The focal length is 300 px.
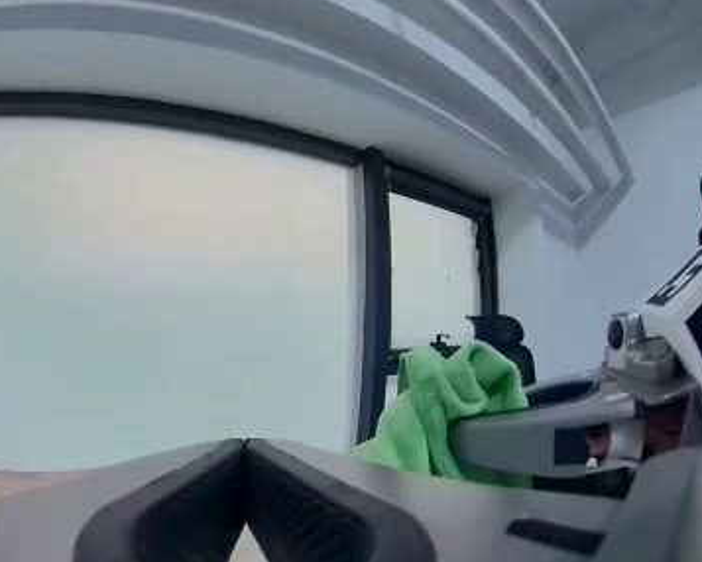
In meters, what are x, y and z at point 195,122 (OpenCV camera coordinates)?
(-0.476, -0.546, 0.832)

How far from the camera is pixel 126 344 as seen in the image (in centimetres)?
68.1

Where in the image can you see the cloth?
(447, 407)

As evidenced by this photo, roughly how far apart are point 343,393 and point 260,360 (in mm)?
371

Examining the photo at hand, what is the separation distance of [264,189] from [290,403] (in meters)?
0.77

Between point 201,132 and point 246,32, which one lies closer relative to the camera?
point 246,32

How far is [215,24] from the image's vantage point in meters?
0.61

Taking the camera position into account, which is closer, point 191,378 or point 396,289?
point 191,378

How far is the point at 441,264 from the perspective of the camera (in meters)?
1.47

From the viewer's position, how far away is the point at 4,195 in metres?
0.48

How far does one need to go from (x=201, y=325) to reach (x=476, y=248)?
1.45 m

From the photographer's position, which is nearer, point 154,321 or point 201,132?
point 154,321

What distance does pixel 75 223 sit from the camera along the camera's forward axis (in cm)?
61.9

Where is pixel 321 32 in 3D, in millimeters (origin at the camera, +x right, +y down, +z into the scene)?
(-33, -791, 819)

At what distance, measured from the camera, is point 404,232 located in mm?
1331

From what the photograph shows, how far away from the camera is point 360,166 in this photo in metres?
1.24

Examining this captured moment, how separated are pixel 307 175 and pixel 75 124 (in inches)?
33.68

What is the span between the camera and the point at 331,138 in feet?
3.71
